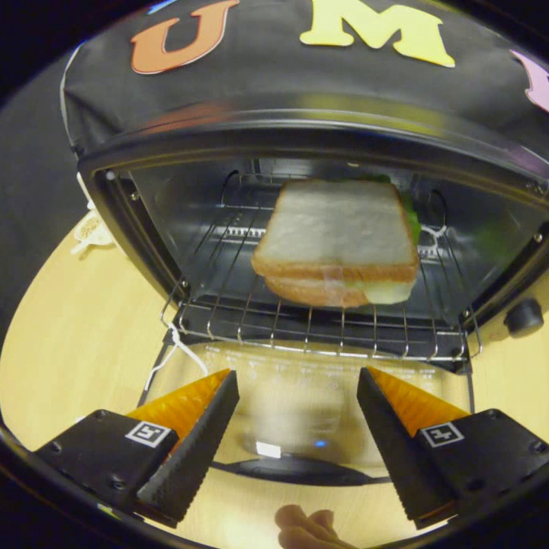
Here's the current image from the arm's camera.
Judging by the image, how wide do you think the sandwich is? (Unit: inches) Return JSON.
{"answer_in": 3.8}

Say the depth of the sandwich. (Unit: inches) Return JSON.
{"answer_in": 5.6}

